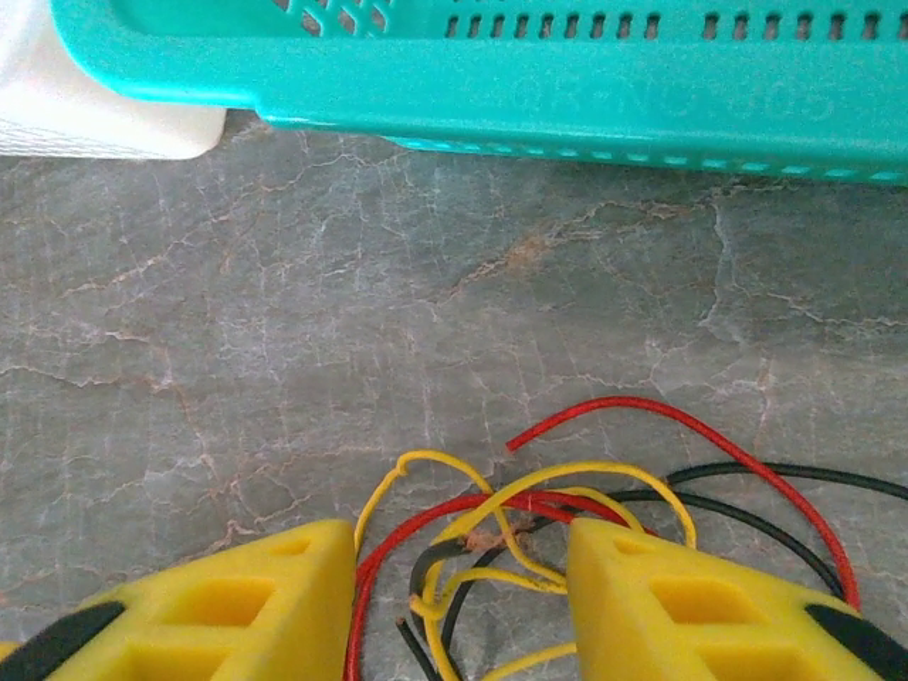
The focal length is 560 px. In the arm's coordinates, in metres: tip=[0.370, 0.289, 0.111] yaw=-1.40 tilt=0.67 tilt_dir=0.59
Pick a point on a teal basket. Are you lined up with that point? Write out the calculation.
Teal basket: at (789, 88)
Where the gripper would land if lowered vertically: (547, 485)
Gap right in the picture ≈ 0.051 m
Gap up in the picture ≈ 0.065 m
Picture right, in the arm's axes = (cos(yaw), sin(yaw)) = (cos(-1.40), sin(-1.40)) = (0.170, -0.985)
Picture up, in the arm's axes = (-sin(yaw), cos(yaw)) = (0.985, 0.170)
Move = gap right * picture right + gap up * picture up = 0.051 * (0.170, -0.985) + 0.065 * (0.985, 0.170) = (0.073, -0.039) m
Target = tip + move = (0.370, 0.289) + (0.073, -0.039) = (0.443, 0.250) m
Distance to move = sqrt(0.073^2 + (-0.039)^2) = 0.083 m
Lined up (within 0.02 m)? 0.083 >= 0.02, so no
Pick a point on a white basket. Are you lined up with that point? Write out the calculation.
White basket: at (58, 112)
Where the gripper would land if lowered vertically: (547, 485)
Gap right in the picture ≈ -0.118 m
Gap up in the picture ≈ 0.105 m
Picture right, in the arm's axes = (cos(yaw), sin(yaw)) = (cos(-1.40), sin(-1.40)) = (0.170, -0.985)
Picture up, in the arm's axes = (-sin(yaw), cos(yaw)) = (0.985, 0.170)
Move = gap right * picture right + gap up * picture up = -0.118 * (0.170, -0.985) + 0.105 * (0.985, 0.170) = (0.083, 0.134) m
Target = tip + move = (0.370, 0.289) + (0.083, 0.134) = (0.453, 0.423) m
Distance to move = sqrt(0.083^2 + 0.134^2) = 0.158 m
Lined up (within 0.02 m)? 0.158 >= 0.02, so no
